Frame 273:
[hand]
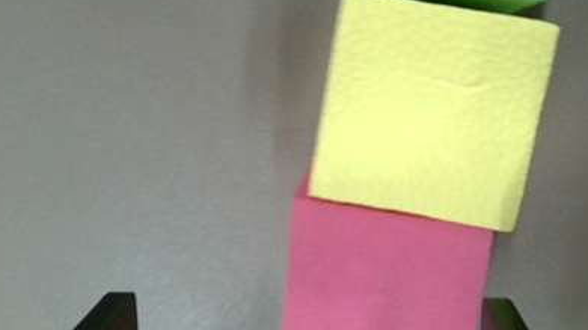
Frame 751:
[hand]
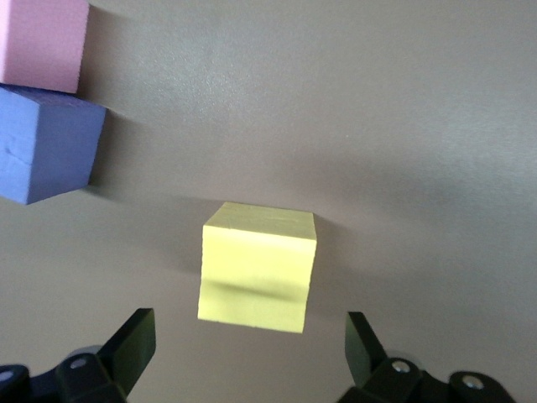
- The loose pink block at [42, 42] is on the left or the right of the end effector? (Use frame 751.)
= left
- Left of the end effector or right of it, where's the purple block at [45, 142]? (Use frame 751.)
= left
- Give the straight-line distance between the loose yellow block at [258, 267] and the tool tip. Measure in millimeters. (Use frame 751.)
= 34
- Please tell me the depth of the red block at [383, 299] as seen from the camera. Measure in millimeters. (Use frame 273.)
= 171
